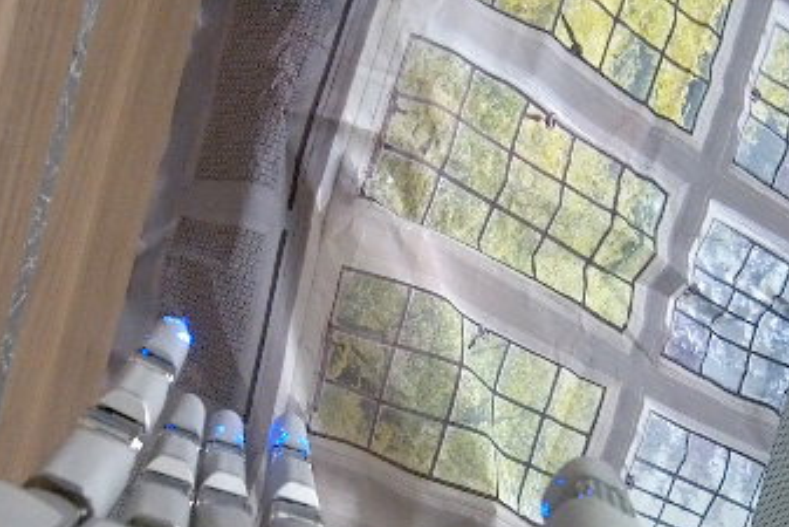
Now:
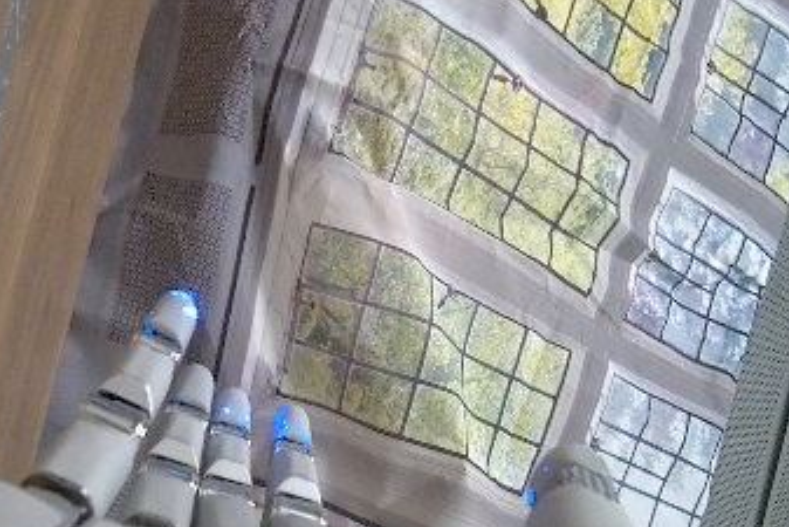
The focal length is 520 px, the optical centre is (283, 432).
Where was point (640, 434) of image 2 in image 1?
[677, 471]
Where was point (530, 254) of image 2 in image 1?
[562, 291]
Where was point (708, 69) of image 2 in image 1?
[752, 97]
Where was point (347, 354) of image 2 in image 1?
[377, 395]
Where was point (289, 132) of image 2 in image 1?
[320, 178]
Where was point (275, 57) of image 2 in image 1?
[307, 105]
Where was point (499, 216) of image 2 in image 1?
[531, 254]
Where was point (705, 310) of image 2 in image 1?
[748, 342]
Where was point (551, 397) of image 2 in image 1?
[584, 434]
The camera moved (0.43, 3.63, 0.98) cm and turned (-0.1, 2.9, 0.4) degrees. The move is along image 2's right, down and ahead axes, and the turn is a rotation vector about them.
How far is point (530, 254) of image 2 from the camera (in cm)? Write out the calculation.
In image 1: (562, 291)
Lens distortion: small, but non-square pixels can throw off triangulation
Estimated depth: about 57.3 cm
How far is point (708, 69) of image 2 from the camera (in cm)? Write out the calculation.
In image 1: (752, 97)
Lens distortion: small, but non-square pixels can throw off triangulation
Estimated depth: about 62.5 cm
